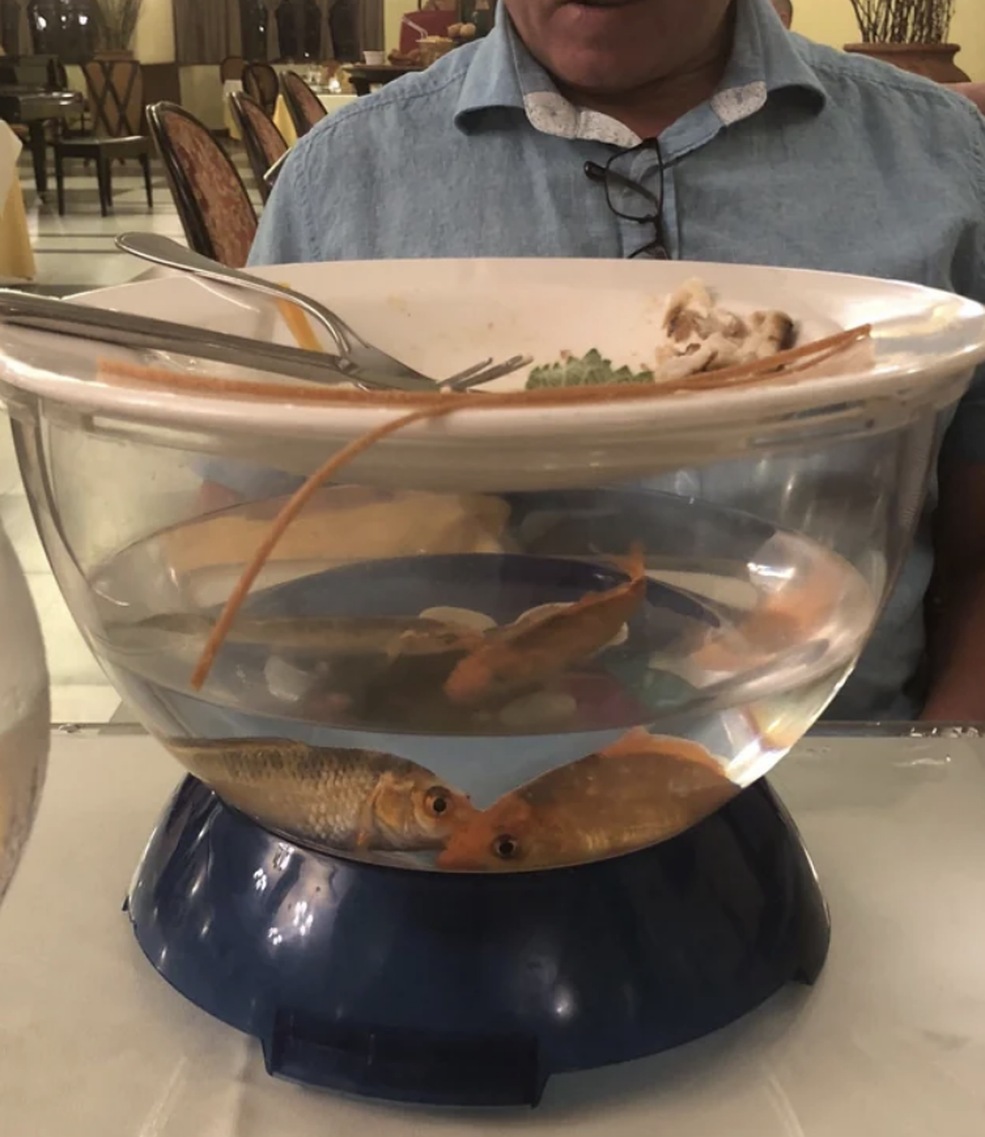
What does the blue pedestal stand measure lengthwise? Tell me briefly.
The real-world length of the blue pedestal stand comes to approximately 16.3 centimetres.
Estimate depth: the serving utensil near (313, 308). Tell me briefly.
In camera coordinates, the serving utensil near (313, 308) has a depth of 56.9 centimetres.
